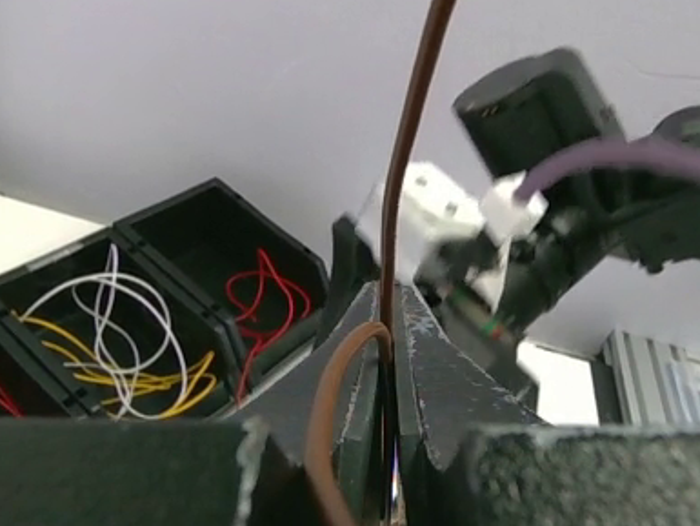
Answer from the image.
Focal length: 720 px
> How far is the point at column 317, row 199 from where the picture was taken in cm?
72.6 centimeters, roughly.
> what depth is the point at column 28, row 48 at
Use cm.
65.6 centimeters, roughly.
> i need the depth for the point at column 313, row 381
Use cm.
9.2 centimeters from the camera.
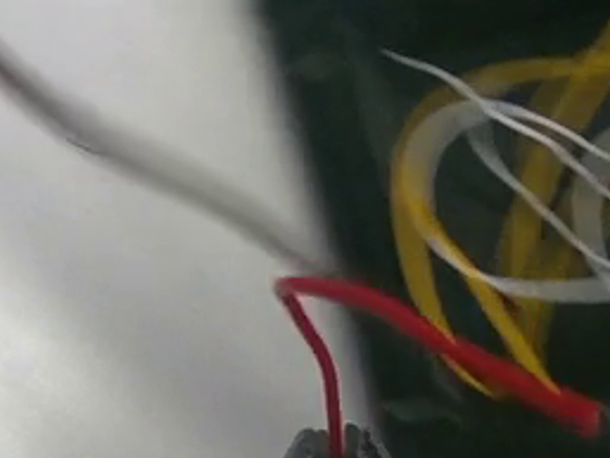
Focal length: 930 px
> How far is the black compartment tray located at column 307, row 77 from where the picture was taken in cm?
24.0 centimeters, roughly.
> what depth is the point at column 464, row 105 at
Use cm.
24.2 centimeters, roughly.
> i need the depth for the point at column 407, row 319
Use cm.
22.6 centimeters from the camera.
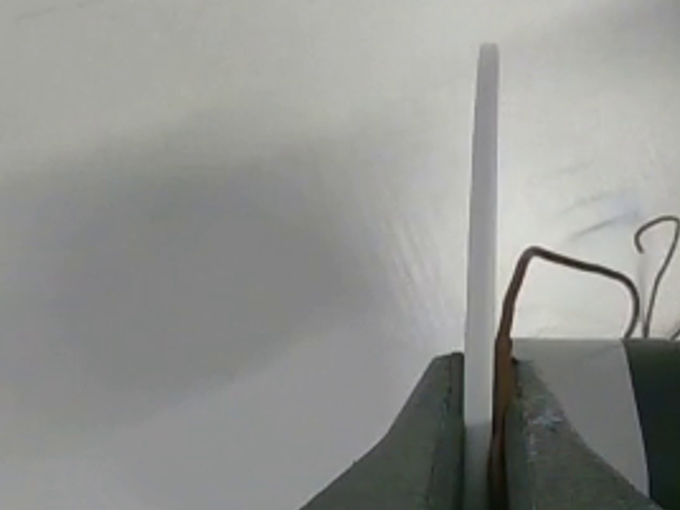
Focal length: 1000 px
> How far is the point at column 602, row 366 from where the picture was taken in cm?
17.6 centimeters, roughly.
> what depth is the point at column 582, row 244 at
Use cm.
41.2 centimeters, roughly.
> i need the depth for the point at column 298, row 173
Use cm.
37.8 centimeters from the camera.
